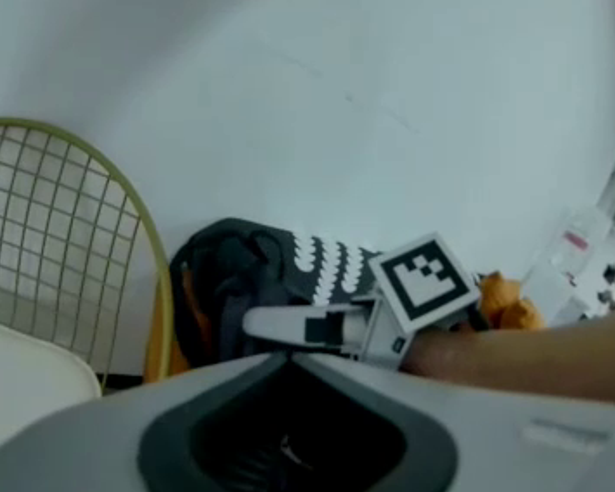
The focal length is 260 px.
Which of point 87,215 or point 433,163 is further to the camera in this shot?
point 433,163

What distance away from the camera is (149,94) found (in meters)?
0.310

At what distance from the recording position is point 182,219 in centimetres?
44.0

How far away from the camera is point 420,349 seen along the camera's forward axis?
187mm

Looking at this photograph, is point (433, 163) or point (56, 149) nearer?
point (56, 149)

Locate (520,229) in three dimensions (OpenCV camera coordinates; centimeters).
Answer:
(99.2, -6.1, 106.0)

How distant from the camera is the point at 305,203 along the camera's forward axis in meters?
0.537

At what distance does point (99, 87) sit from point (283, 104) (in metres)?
0.294

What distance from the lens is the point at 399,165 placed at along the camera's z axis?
1.929 ft

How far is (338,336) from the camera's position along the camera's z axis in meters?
0.212

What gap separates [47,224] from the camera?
0.307m

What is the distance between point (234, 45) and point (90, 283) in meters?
0.473

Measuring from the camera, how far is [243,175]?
1.477 ft

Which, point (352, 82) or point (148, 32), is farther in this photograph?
point (352, 82)

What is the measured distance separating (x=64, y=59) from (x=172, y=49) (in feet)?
0.535

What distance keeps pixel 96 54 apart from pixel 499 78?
3.102ft

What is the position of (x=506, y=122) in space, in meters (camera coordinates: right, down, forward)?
(0.643, -0.377, 0.686)

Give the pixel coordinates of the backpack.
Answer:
(231, 279)
